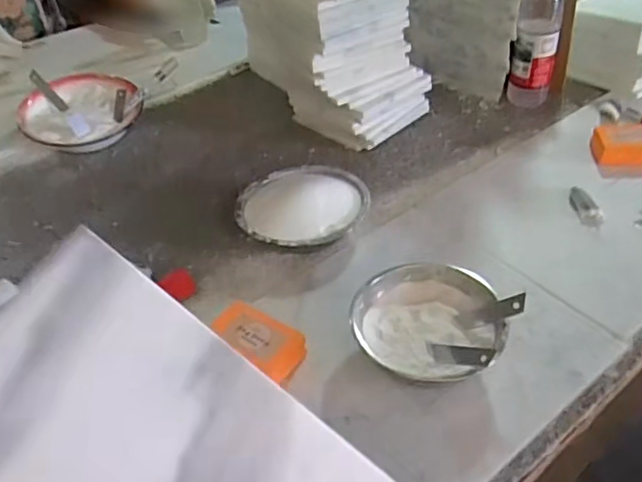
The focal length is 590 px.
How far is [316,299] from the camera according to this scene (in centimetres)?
66.9

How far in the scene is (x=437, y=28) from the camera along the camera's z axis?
988 millimetres

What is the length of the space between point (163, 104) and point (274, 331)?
60.0 cm

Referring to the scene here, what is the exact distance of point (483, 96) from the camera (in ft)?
3.280

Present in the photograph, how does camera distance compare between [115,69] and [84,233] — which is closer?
[84,233]

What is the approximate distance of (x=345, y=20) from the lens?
2.620 ft

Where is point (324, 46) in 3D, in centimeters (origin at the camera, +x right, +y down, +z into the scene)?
(0.5, -26.3, 79.9)

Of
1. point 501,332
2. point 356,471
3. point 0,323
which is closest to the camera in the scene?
point 0,323

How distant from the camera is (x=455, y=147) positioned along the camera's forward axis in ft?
2.923

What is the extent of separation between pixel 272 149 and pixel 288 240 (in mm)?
284

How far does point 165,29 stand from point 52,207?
0.517m

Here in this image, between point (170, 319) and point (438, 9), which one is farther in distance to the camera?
point (438, 9)

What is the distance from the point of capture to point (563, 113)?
37.03 inches

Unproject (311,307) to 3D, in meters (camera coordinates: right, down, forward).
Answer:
(-0.011, 0.074, 0.660)

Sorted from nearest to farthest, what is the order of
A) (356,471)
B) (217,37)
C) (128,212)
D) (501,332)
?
(356,471) < (501,332) < (128,212) < (217,37)

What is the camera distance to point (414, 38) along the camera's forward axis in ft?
3.414

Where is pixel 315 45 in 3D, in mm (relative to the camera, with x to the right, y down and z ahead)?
(-8, -264, 799)

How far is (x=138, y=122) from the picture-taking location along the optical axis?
0.986 metres

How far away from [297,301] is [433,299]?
6.00 inches

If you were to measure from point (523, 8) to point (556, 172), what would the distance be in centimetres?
26.1

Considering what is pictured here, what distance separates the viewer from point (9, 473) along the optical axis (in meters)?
0.316

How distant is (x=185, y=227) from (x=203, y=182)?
9.3cm

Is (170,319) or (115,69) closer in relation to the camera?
(170,319)
